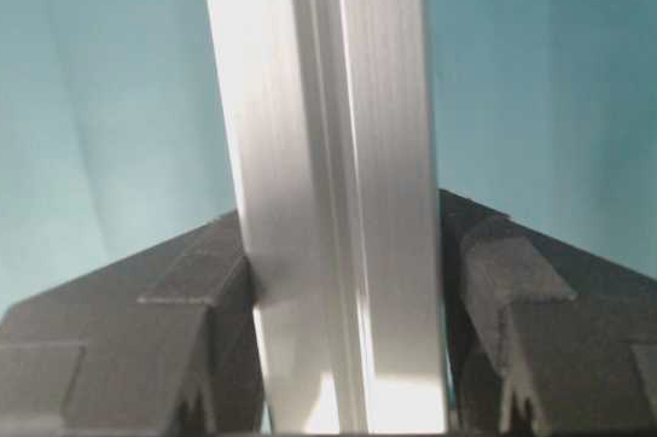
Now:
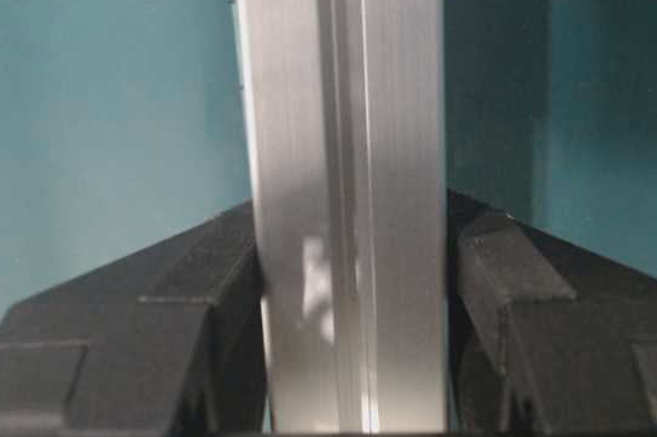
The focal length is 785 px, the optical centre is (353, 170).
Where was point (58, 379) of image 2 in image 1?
on the gripper
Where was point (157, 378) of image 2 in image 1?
on the gripper
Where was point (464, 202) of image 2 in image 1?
on the gripper
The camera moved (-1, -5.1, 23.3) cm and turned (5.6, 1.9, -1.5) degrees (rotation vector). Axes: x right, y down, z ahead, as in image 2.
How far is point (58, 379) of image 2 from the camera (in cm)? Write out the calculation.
Match in image 1: it moves with the camera, so can't triangulate
Estimated depth: about 7.5 cm
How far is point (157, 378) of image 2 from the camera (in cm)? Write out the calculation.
Match in image 1: it moves with the camera, so can't triangulate
Estimated depth: about 7.5 cm
